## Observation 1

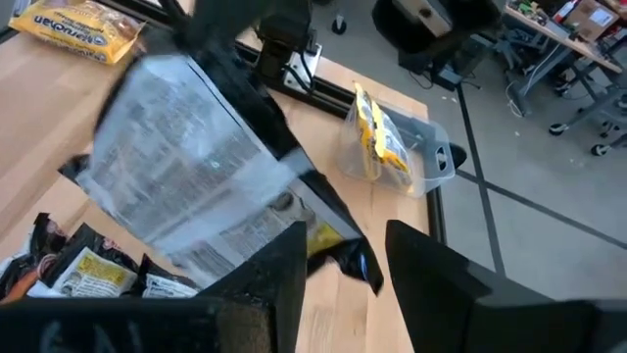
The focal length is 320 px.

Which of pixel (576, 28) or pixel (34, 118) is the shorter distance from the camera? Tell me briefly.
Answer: Pixel (34, 118) is closer.
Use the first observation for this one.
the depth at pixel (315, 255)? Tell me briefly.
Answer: It's 0.121 m away.
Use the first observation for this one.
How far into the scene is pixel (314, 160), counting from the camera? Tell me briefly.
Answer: The depth is 0.553 m.
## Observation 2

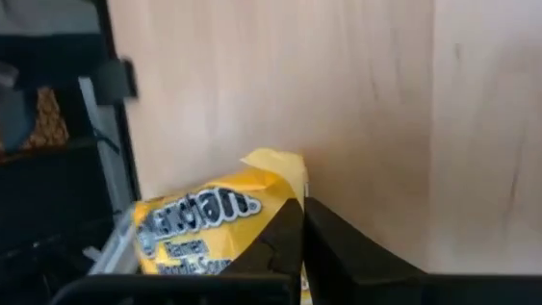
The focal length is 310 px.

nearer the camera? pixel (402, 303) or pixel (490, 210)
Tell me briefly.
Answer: The nearer one is pixel (402, 303).
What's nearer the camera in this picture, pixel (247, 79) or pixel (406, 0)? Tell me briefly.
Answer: Pixel (406, 0) is in front.
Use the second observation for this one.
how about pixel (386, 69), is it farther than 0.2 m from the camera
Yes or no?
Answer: no
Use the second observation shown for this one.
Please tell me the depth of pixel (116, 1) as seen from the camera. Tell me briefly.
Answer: Looks like 0.202 m.
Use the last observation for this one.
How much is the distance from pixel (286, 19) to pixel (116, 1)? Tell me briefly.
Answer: Close to 0.143 m.
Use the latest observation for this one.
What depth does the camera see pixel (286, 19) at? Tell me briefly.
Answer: 0.121 m.
